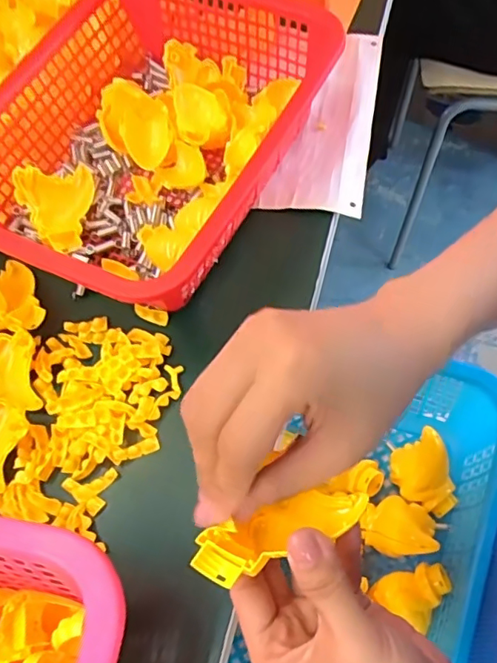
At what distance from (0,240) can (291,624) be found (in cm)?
30.8

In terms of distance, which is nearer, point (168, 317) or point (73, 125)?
point (168, 317)

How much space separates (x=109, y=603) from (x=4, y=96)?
15.29 inches

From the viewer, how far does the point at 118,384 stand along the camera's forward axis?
1.267 feet

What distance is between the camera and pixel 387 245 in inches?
54.65

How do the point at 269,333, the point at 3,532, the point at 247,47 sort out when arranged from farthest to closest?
1. the point at 247,47
2. the point at 3,532
3. the point at 269,333

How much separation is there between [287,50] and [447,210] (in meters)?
1.039

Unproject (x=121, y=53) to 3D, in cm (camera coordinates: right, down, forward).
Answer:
(-10.4, -23.4, 53.8)

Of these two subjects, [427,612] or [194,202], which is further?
[194,202]

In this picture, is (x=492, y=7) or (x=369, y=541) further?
(x=492, y=7)

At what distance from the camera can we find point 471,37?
881 millimetres

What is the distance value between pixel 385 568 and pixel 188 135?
15.20 inches

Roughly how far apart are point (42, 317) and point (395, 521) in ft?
1.014

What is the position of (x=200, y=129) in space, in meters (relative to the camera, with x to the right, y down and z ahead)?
(-0.033, -0.150, 0.458)

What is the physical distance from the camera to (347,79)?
0.524 metres

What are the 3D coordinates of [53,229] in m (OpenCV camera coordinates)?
(-0.145, -0.072, 0.453)

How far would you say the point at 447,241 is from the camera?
139.4cm

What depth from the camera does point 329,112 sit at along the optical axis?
50.5 cm

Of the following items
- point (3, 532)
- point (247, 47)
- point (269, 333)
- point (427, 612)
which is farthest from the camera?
point (247, 47)

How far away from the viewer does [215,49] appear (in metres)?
0.528

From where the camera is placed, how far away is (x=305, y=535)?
0.208 meters

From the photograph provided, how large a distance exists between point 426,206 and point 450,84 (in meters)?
0.491

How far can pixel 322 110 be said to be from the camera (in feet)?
1.660
